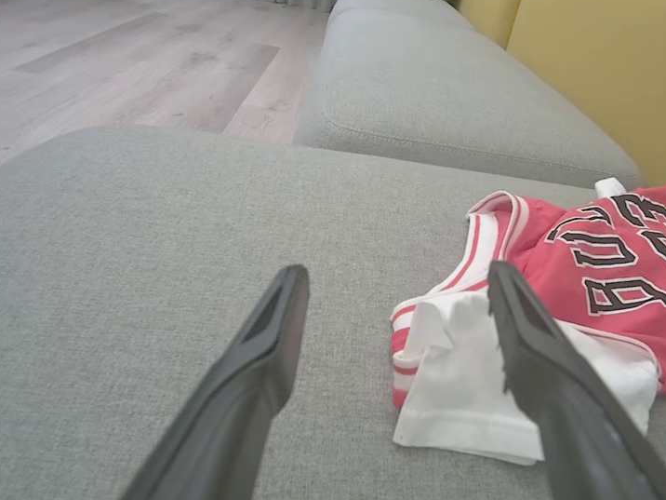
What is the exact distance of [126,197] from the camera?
1.152 feet

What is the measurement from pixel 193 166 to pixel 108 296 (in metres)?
0.169

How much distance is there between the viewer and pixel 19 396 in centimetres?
21.6

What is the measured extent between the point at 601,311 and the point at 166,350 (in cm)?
25.6

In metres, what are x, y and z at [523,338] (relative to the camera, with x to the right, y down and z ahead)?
(0.034, 0.016, 0.079)

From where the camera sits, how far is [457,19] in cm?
169.0

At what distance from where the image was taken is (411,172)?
44.8cm

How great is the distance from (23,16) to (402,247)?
8.240ft

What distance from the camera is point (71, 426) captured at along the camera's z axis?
207 millimetres

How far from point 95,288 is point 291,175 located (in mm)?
187

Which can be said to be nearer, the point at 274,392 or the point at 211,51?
the point at 274,392

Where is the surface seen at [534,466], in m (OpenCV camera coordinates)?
(0.094, 0.101, 0.203)

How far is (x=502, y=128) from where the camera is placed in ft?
2.213

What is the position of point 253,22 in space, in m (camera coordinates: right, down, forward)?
(-0.469, -1.354, 2.740)

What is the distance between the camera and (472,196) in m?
0.410

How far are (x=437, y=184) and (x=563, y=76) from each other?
34.63 inches

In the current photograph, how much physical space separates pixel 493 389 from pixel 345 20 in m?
1.307

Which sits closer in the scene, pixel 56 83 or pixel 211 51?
pixel 56 83

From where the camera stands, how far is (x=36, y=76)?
1554 millimetres

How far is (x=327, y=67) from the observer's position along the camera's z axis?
0.869 meters

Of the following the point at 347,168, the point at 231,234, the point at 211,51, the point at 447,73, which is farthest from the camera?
the point at 211,51

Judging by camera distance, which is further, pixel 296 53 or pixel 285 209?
pixel 296 53

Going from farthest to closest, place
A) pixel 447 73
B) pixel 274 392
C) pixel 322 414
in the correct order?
1. pixel 447 73
2. pixel 322 414
3. pixel 274 392
